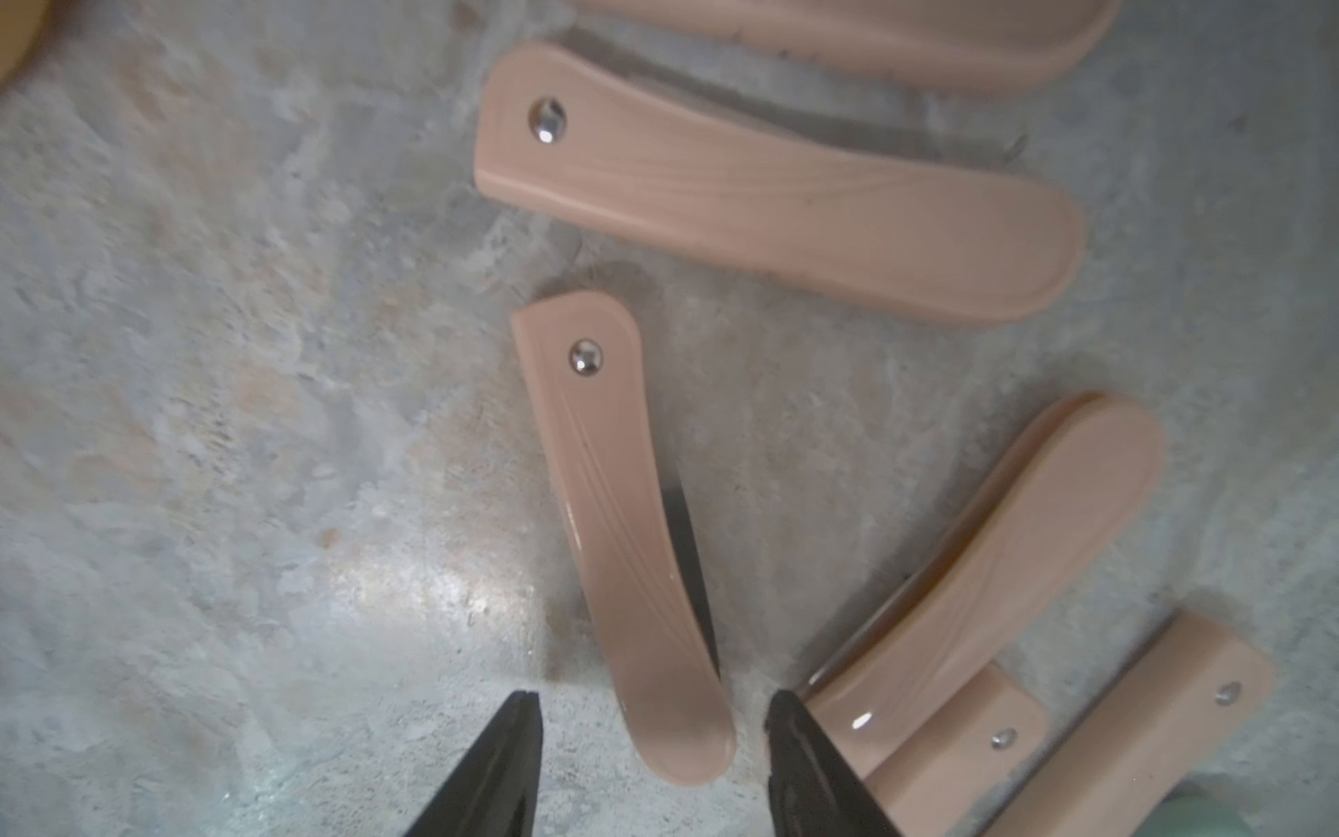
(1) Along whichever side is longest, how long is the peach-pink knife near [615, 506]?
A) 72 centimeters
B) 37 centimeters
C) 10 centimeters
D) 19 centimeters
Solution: C
